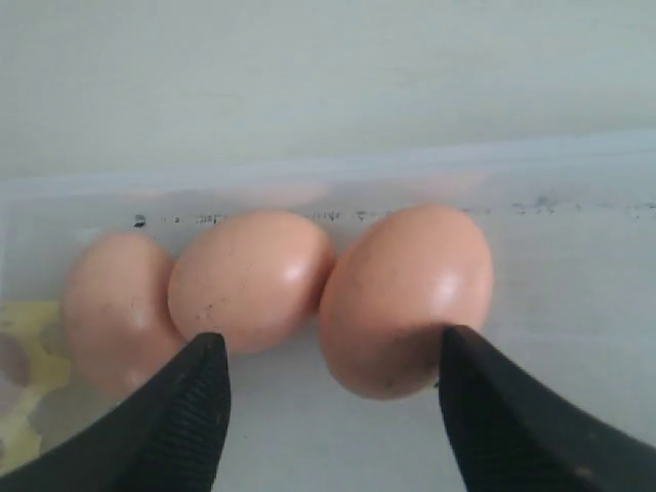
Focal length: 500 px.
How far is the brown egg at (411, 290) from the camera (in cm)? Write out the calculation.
Actual size ~ 5.6 cm
Edges: (337, 379), (471, 220)
Size in the image = sqrt((471 - 337)**2 + (379 - 220)**2) = 208 px
Distance from the camera = focal length * actual size / size in the image = 500 * 5.6 / 208 = 13.5 cm
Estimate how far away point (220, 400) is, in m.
0.110
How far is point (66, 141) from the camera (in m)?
0.238
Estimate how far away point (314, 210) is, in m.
0.190
